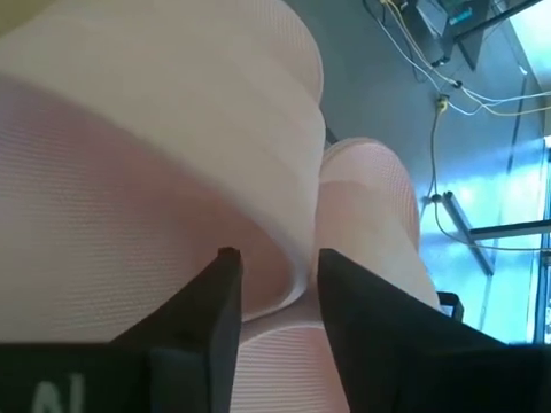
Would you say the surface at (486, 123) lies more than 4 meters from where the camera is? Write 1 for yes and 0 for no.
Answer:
0
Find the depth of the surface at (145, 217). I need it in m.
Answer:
It's roughly 0.13 meters from the lens.
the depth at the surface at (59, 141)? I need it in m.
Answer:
Somewhere near 0.12 meters.
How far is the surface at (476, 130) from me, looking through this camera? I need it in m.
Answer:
2.86 meters from the camera.
